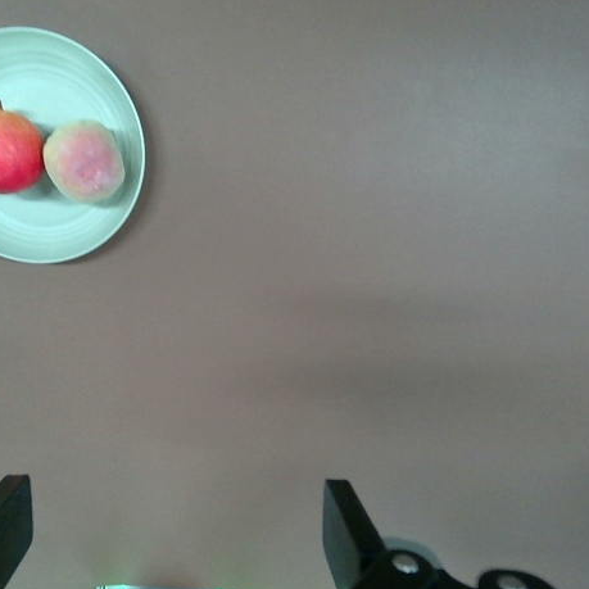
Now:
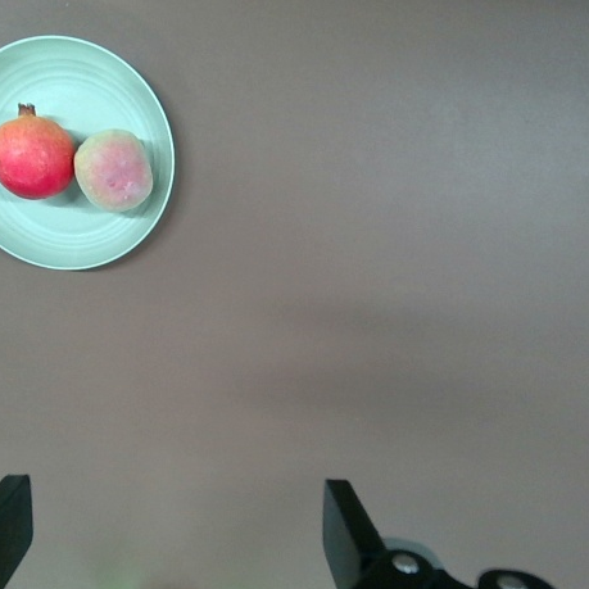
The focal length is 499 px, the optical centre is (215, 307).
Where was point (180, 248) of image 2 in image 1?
[156, 236]
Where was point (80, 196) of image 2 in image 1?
[53, 189]
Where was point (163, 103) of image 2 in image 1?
[131, 91]
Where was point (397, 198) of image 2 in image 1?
[372, 177]
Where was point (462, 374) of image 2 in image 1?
[446, 351]
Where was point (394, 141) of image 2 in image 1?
[366, 120]
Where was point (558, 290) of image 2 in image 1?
[539, 263]
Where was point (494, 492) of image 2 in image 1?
[484, 468]
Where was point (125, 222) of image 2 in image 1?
[99, 213]
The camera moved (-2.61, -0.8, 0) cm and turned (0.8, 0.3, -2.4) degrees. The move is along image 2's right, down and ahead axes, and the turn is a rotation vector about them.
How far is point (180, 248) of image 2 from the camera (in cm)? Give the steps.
In image 1: (156, 236)
Lens distortion: small
With the camera's turn undone = (156, 236) rotated by (-0.8, -0.3, 2.4) degrees = (156, 241)
Shift in x = 156 - 180 = -24 px
Pixels from centre = 156 - 215 = -59 px
Depth = (focal length * move right - pixels from centre * move ahead) / shift = (499 * (-2.61) - (-59) * 0) / (-24) = (-1302.39 - 0) / (-24) = -1302.39 / (-24) = 54.3 cm
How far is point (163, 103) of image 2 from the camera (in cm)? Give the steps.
In image 1: (131, 91)
Lens distortion: small
With the camera's turn undone = (131, 91) rotated by (-0.8, -0.3, 2.4) degrees = (138, 96)
Shift in x = 138 - 163 = -25 px
Pixels from centre = 138 - 215 = -77 px
Depth = (focal length * move right - pixels from centre * move ahead) / shift = (499 * (-2.61) - (-77) * 0) / (-25) = (-1302.39 - 0) / (-25) = -1302.39 / (-25) = 52.1 cm
